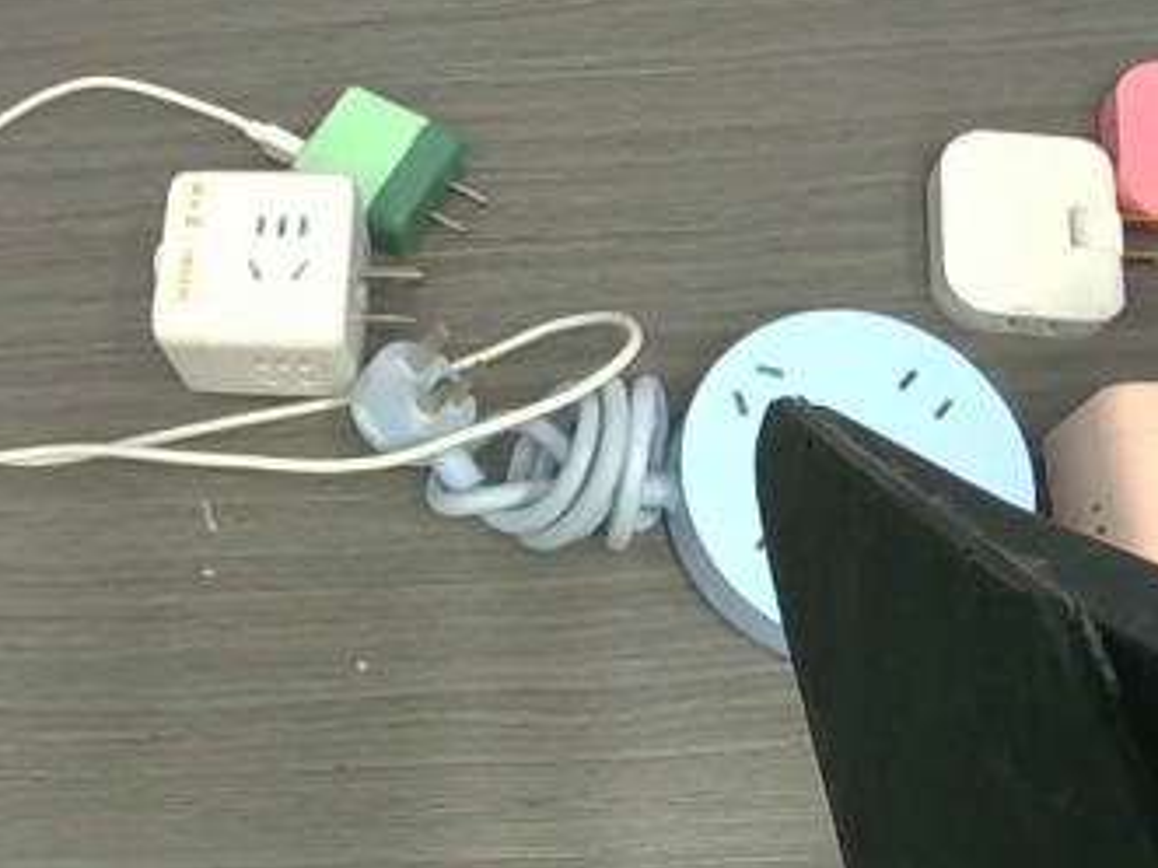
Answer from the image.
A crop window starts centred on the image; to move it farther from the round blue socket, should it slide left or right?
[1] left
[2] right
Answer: 1
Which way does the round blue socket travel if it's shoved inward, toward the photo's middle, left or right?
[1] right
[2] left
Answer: 2
